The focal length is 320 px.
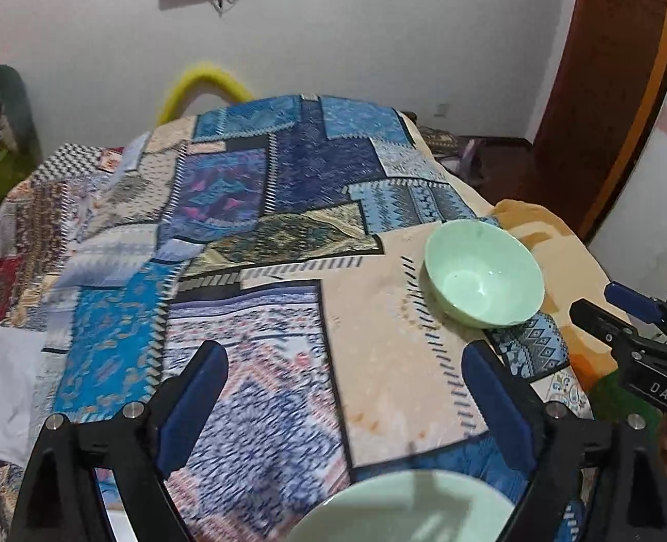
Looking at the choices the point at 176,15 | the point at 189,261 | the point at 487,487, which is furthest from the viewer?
the point at 176,15

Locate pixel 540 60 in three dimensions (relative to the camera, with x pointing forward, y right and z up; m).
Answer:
(1.399, 1.353, 1.369)

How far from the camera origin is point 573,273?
33.1 centimetres

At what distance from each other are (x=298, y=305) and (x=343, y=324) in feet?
0.160

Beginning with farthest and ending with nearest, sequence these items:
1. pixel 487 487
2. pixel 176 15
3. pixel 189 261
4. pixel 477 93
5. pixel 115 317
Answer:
pixel 477 93 > pixel 176 15 > pixel 189 261 > pixel 115 317 > pixel 487 487

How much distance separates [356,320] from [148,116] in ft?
4.669

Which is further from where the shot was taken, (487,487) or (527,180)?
(527,180)

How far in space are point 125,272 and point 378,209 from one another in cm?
42.3

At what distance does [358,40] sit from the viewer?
117.6 centimetres

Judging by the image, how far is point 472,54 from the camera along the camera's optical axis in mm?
1330

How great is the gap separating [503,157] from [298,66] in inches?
57.92

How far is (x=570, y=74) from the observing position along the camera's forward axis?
127.9 centimetres

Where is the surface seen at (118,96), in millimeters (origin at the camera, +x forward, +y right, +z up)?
(1011, -974, 760)

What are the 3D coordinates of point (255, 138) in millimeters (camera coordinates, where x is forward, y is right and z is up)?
(632, -173, 285)

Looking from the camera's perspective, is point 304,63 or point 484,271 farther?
point 304,63

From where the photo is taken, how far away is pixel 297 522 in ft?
0.609

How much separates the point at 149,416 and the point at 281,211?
1.536 ft

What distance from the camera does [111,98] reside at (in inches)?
39.51

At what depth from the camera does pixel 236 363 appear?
0.283 m

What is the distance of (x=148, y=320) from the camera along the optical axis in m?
0.304

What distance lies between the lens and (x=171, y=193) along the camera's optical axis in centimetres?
54.4

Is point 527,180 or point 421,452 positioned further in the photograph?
point 527,180

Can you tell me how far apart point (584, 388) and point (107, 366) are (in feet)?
1.676
